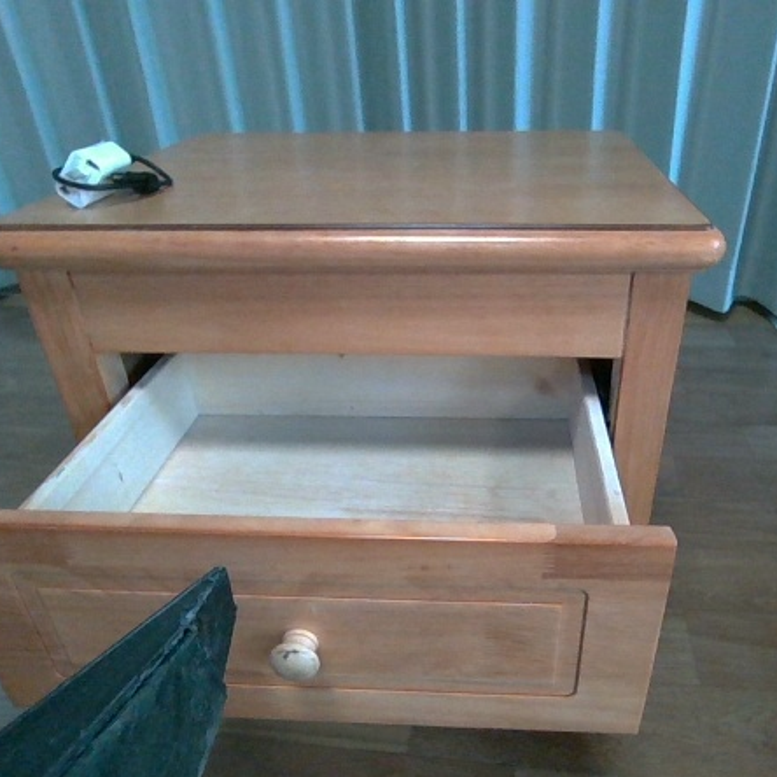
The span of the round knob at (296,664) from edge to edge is 23 millimetres.
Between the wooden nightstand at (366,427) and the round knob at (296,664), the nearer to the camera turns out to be the round knob.
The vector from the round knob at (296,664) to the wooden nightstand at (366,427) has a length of 285 millimetres.
